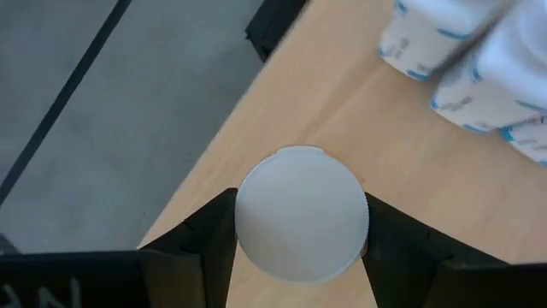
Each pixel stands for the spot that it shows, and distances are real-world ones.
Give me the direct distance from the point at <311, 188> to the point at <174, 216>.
~12.6 centimeters.

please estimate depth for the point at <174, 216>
~18.4 centimeters.

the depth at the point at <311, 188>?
~9.1 centimeters.

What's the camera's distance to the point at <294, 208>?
~9.1 centimeters.

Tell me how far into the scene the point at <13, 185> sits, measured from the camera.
~132.0 centimeters.

